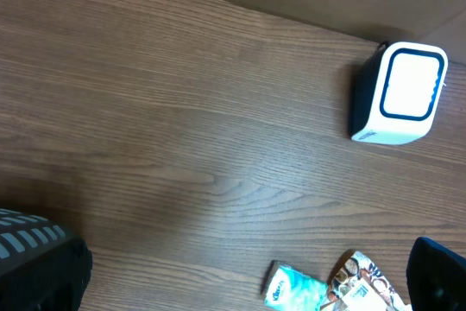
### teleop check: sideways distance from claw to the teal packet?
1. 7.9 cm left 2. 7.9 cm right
2.

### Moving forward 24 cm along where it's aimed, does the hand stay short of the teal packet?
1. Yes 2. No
2.

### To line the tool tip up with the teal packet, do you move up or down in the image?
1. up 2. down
2.

